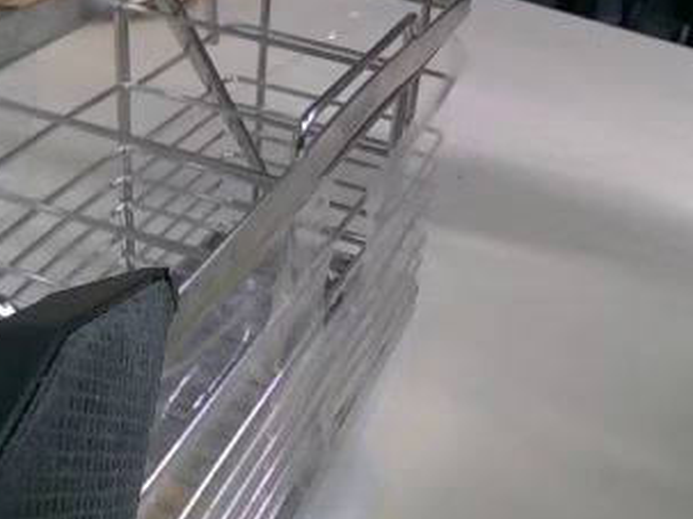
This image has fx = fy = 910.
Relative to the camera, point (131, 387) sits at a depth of 3.6 inches.
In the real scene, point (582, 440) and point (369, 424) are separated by 2.9 inches, point to point.
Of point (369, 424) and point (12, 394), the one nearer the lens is point (12, 394).
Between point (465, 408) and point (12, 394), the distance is 10.1 inches.
